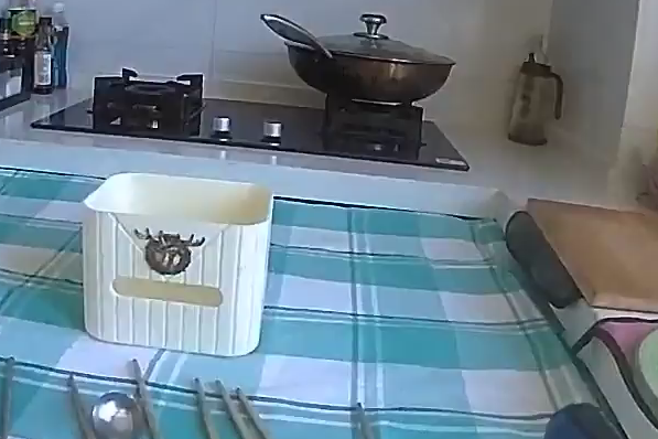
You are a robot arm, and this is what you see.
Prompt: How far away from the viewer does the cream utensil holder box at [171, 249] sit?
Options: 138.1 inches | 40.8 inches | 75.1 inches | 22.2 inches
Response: 22.2 inches

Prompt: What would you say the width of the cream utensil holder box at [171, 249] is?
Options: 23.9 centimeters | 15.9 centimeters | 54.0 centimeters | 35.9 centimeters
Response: 15.9 centimeters

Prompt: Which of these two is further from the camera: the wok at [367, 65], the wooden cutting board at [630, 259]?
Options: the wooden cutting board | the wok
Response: the wok

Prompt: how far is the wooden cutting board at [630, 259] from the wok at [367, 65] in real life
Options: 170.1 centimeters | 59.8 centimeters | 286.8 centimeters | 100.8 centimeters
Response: 59.8 centimeters

